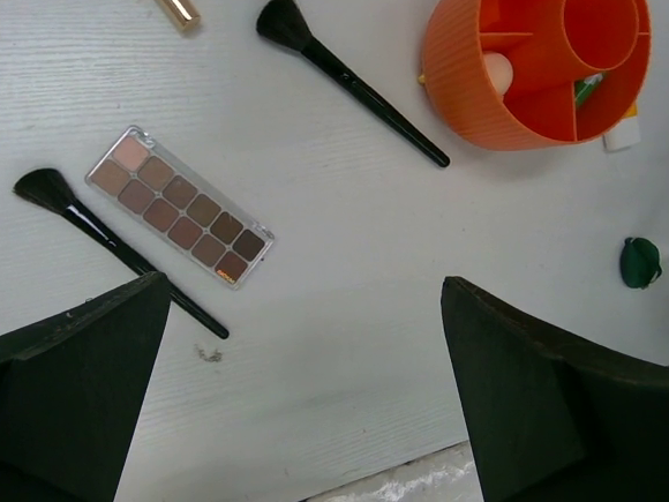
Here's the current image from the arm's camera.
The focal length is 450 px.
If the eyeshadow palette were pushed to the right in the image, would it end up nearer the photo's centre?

Yes

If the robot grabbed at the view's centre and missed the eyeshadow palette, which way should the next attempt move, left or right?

Left

